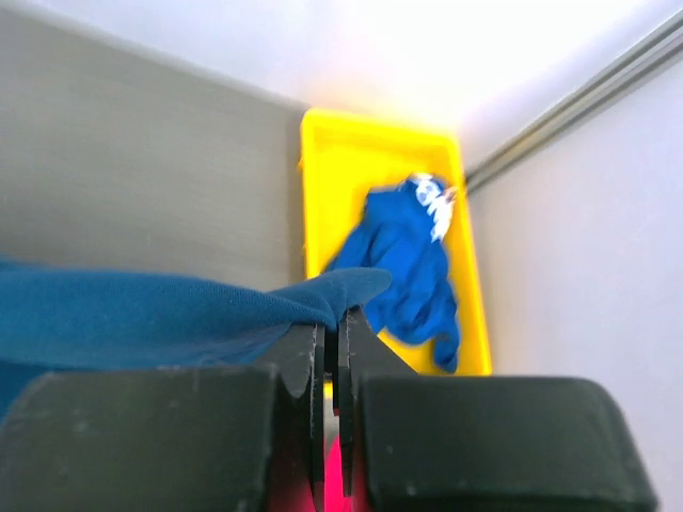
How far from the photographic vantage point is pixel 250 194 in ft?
1.876

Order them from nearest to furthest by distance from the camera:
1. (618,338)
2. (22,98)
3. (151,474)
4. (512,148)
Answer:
1. (151,474)
2. (618,338)
3. (22,98)
4. (512,148)

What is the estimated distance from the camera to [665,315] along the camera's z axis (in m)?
0.382

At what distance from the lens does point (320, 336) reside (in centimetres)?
10.2

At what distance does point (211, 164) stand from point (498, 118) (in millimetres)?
415

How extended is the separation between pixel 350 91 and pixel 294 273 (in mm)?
275

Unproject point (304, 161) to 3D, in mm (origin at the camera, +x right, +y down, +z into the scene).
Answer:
(-51, -124, 550)

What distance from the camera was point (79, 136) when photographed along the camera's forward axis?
1.687ft

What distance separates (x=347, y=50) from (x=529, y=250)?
0.362 metres

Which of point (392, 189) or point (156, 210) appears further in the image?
point (392, 189)

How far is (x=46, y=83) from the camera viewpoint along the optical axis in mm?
518

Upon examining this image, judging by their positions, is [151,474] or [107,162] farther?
[107,162]

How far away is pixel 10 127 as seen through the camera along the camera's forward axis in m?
0.490

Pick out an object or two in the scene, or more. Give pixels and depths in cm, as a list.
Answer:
- royal-blue t-shirt [411,257]: 55.5 cm

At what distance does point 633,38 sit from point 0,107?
0.733 metres

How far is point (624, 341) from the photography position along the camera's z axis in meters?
0.412

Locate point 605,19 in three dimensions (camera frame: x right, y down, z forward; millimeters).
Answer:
(282, -254, 445)

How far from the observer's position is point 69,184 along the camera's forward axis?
0.495m
